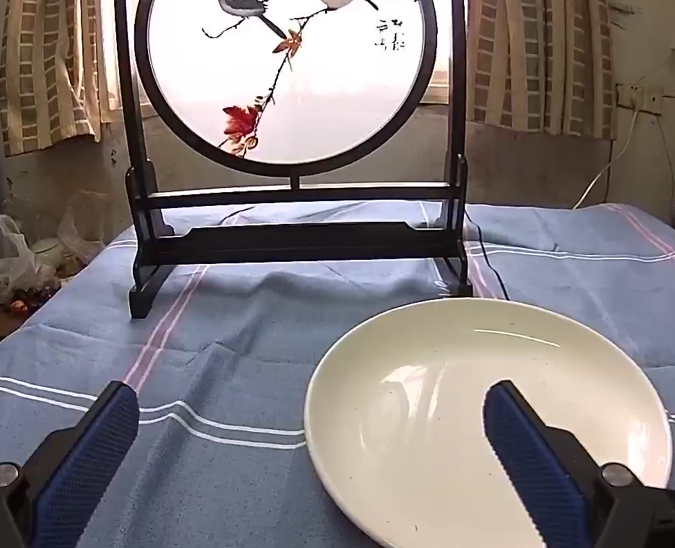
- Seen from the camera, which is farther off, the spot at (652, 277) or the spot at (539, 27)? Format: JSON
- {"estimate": "spot at (539, 27)"}
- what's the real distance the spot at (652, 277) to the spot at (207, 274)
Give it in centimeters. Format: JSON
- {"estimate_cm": 57.3}
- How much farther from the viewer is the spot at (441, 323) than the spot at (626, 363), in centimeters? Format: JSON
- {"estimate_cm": 8.2}
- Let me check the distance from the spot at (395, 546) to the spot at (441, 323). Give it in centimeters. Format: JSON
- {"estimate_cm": 21.4}
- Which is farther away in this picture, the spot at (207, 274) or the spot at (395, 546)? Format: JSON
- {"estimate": "spot at (207, 274)"}
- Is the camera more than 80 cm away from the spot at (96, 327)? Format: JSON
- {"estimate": false}
